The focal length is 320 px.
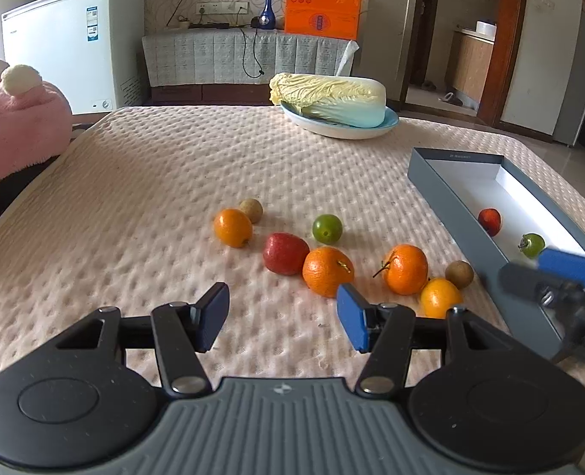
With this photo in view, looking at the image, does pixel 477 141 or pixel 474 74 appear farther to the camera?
pixel 474 74

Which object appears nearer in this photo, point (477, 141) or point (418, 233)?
point (418, 233)

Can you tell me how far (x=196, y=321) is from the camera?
98 mm

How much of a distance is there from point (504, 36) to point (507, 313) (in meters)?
2.81

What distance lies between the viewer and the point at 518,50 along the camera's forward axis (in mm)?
1785

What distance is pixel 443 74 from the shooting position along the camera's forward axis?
3.04 metres

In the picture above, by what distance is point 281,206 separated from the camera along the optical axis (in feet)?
1.07

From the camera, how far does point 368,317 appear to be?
104mm

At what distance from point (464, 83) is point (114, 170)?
348.3 cm

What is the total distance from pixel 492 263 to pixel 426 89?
133.78 inches

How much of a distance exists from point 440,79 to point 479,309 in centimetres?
375.2

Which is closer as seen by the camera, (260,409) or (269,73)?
(260,409)

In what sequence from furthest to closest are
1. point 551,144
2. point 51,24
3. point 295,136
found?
point 551,144, point 51,24, point 295,136

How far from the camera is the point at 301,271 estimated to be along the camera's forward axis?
259mm

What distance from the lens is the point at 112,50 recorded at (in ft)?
4.10

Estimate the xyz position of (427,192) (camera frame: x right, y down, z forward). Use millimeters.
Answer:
(159, -52, 351)

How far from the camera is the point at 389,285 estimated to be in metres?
0.24

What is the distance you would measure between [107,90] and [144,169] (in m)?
1.49

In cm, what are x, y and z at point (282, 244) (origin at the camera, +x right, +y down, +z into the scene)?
(-0.8, 0.6, 24.1)

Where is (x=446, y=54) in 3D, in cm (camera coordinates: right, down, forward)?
(177.1, -203.9, 287.2)

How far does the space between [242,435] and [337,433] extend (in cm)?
1.7

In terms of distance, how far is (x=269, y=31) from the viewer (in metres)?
1.51

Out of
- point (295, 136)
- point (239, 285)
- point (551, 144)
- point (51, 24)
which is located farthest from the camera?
point (551, 144)
